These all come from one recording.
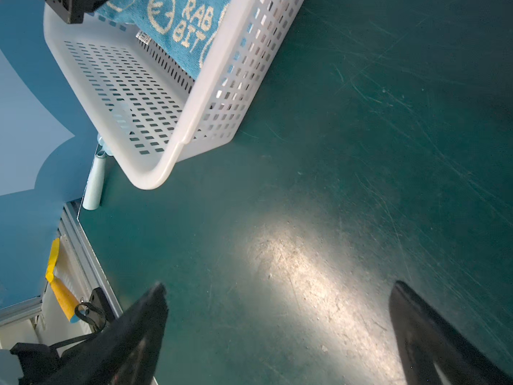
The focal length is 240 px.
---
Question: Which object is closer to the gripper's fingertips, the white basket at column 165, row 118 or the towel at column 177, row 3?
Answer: white basket

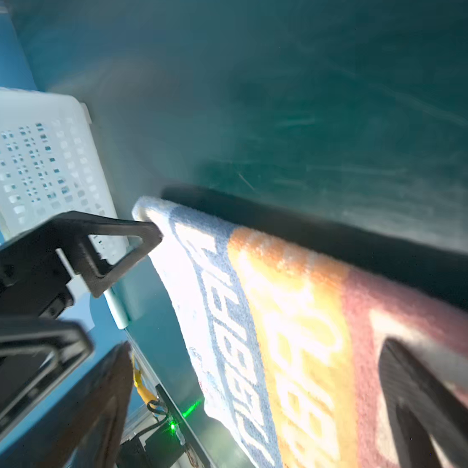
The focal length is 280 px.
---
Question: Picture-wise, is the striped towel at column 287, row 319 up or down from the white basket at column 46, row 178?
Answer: down

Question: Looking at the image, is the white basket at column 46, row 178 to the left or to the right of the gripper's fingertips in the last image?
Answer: left

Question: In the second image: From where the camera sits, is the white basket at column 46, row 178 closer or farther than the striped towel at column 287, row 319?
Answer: farther

